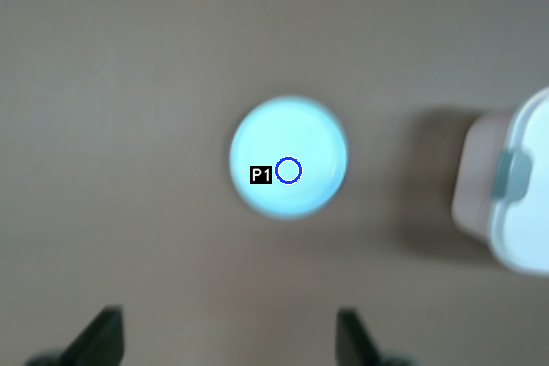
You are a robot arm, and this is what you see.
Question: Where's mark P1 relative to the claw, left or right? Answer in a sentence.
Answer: Pretty sure it's right.

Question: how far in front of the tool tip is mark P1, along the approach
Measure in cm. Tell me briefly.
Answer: 43.5 centimeters in the pointing direction.

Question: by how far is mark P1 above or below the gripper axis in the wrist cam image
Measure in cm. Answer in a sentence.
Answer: Offset is 5.9 centimeters up.

